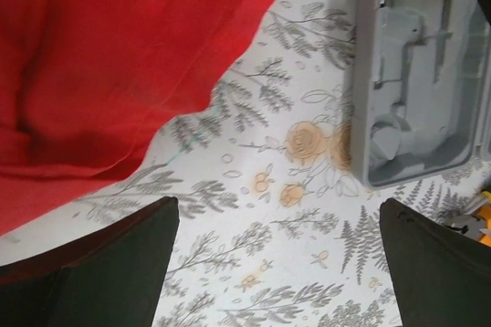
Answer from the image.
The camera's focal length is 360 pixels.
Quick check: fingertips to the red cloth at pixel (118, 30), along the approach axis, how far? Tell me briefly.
0.05 meters.
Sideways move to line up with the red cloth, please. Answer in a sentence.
It's 0.06 meters to the left.
